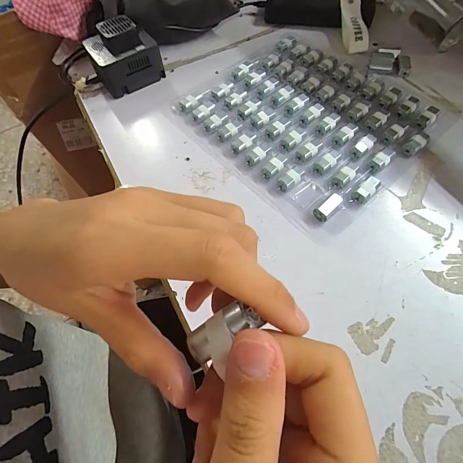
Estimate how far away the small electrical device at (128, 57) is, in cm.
38.4
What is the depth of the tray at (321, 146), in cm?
34.5
